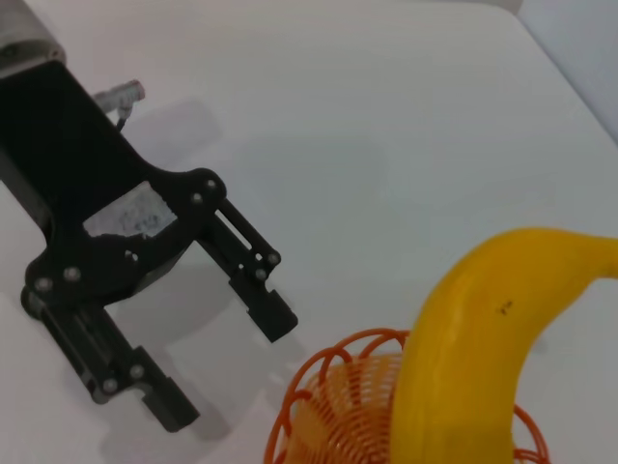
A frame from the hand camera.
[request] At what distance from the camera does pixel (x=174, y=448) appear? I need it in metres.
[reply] Roughly 0.261 m from the viewpoint.
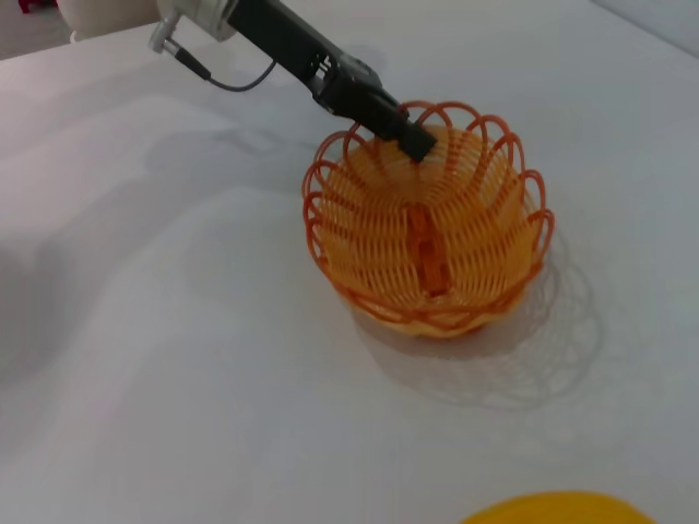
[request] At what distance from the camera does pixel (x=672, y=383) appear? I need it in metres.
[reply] Roughly 0.298 m from the viewpoint.
